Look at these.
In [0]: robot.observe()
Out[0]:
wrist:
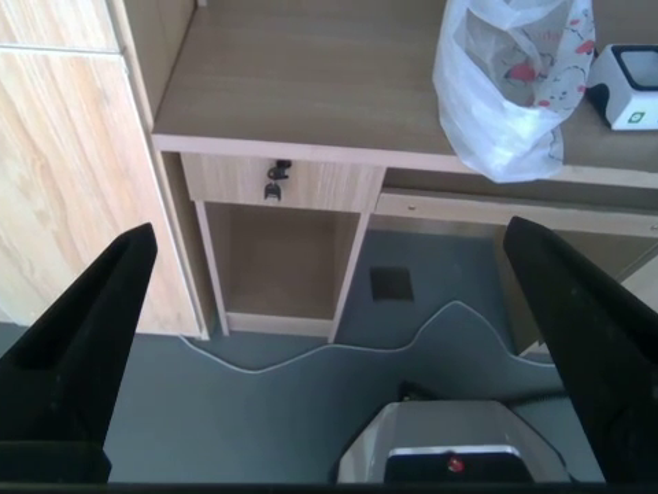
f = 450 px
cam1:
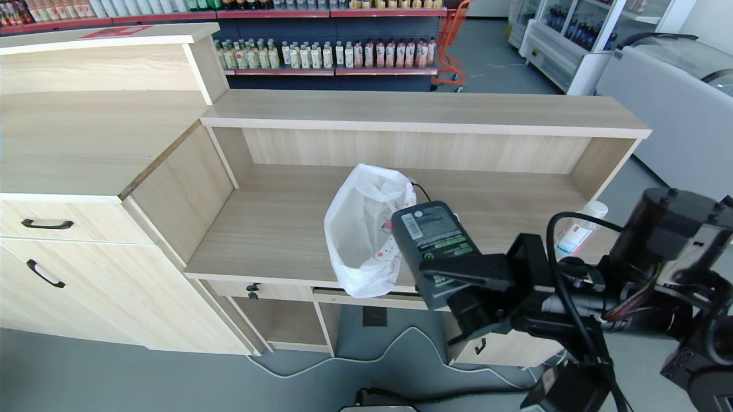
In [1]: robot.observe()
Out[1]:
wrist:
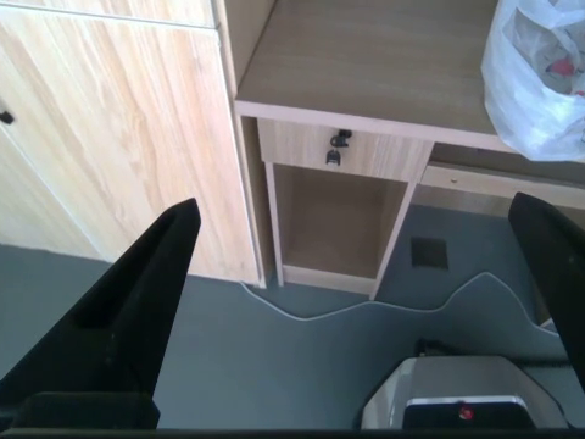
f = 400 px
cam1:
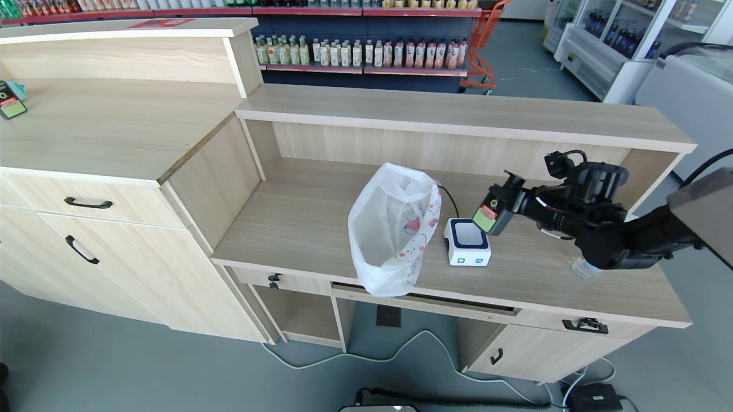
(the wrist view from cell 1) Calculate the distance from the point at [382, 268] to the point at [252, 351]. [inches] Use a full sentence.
A straight line from the point at [382, 268] to the point at [252, 351] would be 16.6 in long.
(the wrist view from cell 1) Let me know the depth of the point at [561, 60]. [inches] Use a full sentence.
The distance from the camera to the point at [561, 60] is 26.7 in.
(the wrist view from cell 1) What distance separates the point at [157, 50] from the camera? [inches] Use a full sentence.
The z-distance from the camera to the point at [157, 50] is 22.6 in.
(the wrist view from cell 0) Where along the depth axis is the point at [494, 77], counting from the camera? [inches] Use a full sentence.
Measured from the camera, the point at [494, 77] is 28.5 in away.
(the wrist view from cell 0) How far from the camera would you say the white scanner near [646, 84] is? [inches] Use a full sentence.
Relative to the camera, the white scanner near [646, 84] sits at a depth of 26.0 in.
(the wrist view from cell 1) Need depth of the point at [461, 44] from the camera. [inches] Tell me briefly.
The depth of the point at [461, 44] is 28.2 in.
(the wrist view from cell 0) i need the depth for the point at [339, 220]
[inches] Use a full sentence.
Measured from the camera, the point at [339, 220] is 42.5 in away.
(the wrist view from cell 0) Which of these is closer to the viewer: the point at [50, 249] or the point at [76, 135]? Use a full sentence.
Comparing the point at [50, 249] and the point at [76, 135], the smaller distance from the camera belongs to the point at [76, 135].
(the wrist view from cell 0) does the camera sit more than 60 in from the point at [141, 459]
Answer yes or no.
No
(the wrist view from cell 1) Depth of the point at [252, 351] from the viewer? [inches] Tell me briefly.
The point at [252, 351] sits 42.8 in from the camera.
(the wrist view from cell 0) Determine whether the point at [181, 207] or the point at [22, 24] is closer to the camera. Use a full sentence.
Looking at the point at [181, 207] and the point at [22, 24], the camera sits closer to the point at [22, 24].
